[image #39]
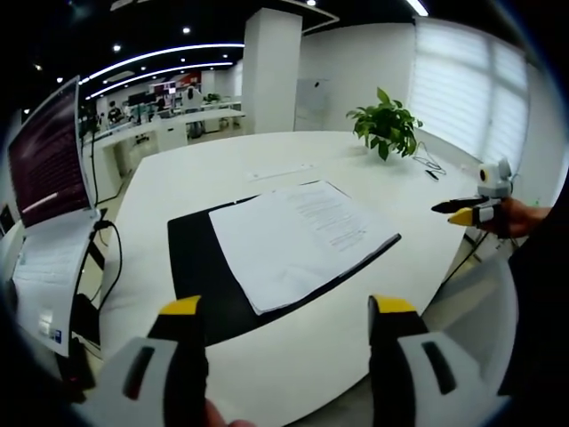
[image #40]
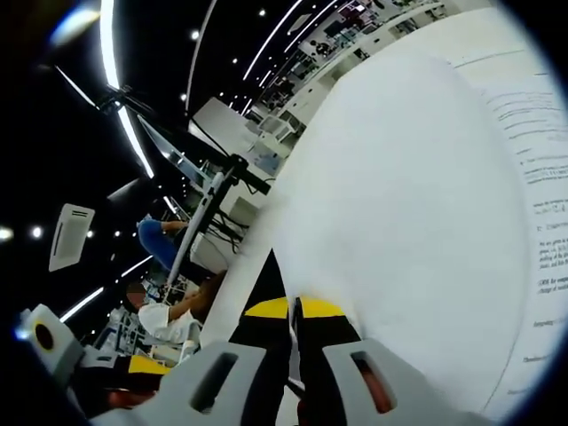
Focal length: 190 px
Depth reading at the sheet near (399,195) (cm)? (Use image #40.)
Around 13.5 cm
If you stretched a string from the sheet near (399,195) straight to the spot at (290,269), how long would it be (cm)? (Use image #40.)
Around 14.2 cm
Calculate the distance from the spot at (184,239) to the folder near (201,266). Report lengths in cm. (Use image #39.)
Around 9.0 cm
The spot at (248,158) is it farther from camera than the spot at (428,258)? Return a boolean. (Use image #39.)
True
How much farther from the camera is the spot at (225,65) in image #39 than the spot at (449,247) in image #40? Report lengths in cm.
528.7 cm
